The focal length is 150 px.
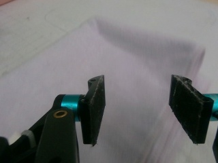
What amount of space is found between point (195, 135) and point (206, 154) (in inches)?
3.09

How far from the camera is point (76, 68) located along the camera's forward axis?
0.671ft

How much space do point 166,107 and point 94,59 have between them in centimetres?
11.6

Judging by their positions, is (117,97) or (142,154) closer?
(142,154)

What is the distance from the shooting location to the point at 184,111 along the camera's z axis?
0.080m

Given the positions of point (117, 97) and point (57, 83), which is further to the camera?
point (57, 83)

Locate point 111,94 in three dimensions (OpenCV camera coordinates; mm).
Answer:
(3, 15, 174)

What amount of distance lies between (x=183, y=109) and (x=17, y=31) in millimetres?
307

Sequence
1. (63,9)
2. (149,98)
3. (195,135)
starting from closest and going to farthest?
(195,135)
(149,98)
(63,9)

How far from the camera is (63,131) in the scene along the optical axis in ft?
0.192

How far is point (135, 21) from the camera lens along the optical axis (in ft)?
0.851

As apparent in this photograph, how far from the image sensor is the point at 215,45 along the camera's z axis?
0.661ft

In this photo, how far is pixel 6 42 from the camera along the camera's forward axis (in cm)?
26.0

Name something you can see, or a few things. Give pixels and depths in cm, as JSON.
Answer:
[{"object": "cloth", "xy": [135, 68], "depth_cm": 19.3}]

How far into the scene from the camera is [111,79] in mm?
187

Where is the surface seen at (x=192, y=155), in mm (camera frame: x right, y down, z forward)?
(74, 66, 124)

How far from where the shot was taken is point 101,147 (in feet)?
0.458

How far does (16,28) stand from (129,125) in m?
0.274
